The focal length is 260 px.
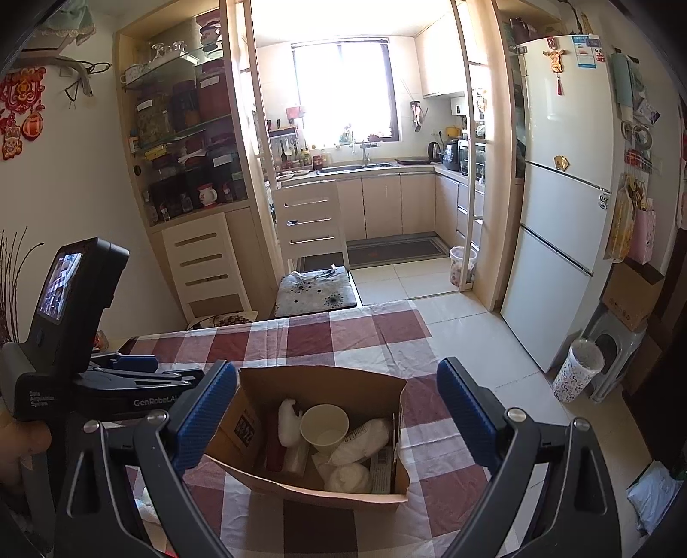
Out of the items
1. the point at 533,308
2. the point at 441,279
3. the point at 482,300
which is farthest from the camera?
the point at 441,279

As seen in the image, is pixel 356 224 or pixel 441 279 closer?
pixel 441 279

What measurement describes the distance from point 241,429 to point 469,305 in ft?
5.751

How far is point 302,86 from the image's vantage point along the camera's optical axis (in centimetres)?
226.0

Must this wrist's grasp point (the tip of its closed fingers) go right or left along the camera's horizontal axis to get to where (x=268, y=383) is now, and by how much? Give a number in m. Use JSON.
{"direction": "left", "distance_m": 0.098}

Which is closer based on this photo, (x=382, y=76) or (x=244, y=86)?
(x=244, y=86)

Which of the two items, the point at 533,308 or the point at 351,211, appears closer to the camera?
the point at 533,308

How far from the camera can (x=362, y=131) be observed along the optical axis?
8.542ft

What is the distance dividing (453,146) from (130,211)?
238.6 centimetres

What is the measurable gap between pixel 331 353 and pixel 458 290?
63.07 inches

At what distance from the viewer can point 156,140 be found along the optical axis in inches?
37.05

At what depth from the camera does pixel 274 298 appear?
4.576ft

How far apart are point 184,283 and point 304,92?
7.968ft

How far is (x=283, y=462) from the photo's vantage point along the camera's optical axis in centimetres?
31.9

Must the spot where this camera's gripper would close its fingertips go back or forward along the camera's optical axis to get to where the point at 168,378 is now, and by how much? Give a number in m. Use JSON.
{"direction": "forward", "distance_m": 0.023}

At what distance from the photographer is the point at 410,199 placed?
2456 mm

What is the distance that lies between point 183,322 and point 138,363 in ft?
4.828

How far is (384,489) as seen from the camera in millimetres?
277

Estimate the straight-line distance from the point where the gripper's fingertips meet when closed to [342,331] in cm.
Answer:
48.8

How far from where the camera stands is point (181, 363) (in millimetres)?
563

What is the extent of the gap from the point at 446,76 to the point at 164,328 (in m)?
3.106

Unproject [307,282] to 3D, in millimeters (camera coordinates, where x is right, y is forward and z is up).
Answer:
(-156, 1381, 21)

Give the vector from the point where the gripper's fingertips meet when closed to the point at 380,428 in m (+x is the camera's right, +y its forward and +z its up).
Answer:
(0.055, 0.173, -0.146)

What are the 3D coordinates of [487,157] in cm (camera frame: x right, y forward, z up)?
(91.6, 127.7, 78.5)

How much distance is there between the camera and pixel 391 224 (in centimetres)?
259.4

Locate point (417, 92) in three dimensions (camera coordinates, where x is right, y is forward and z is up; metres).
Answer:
(0.916, 2.316, 2.222)

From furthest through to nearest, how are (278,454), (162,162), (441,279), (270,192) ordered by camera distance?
(441,279) > (270,192) > (162,162) > (278,454)
